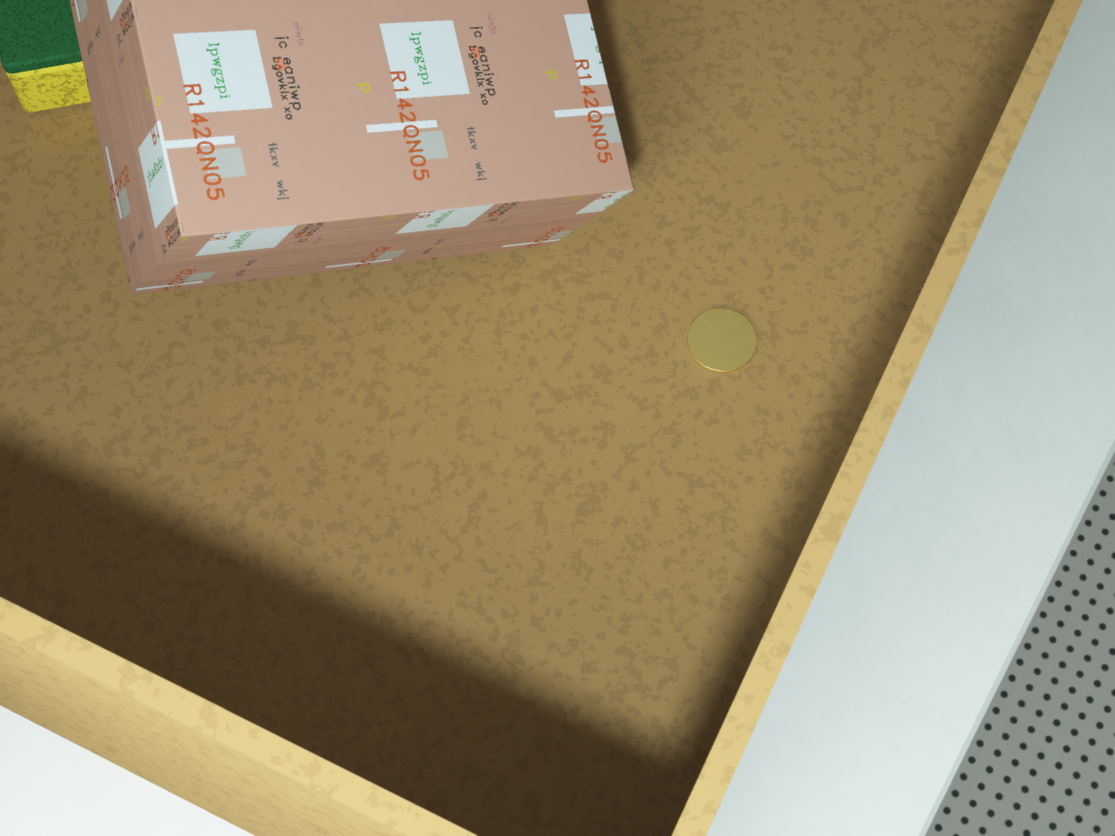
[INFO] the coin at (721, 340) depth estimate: 63.1 cm
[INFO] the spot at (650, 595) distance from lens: 59.6 cm
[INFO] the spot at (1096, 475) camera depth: 61.9 cm
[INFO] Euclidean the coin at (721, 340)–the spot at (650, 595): 9.7 cm
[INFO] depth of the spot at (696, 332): 63.2 cm
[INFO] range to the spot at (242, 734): 40.8 cm
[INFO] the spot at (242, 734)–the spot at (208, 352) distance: 24.6 cm
